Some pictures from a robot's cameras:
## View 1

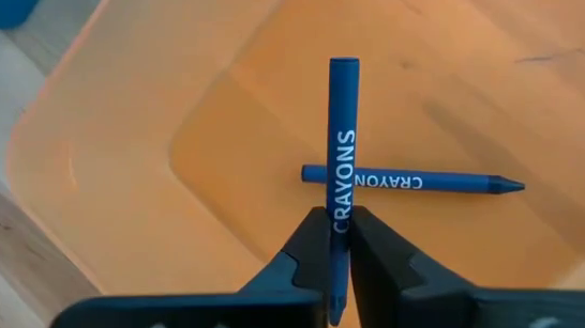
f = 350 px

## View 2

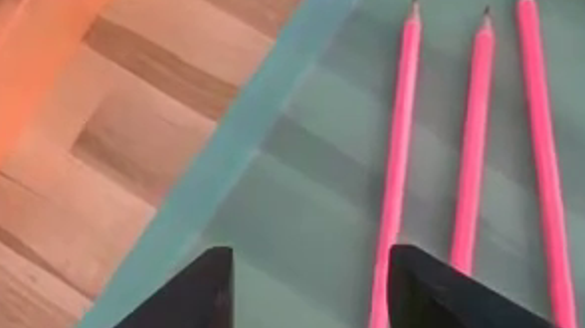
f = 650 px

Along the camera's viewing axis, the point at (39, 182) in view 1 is 0.198 meters out.
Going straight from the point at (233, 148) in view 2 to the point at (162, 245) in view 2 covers 0.051 meters.
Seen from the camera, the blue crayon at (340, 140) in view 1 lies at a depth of 0.093 meters.
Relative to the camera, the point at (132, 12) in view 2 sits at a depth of 0.282 meters.
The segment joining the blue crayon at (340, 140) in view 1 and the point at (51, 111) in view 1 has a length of 0.175 meters.
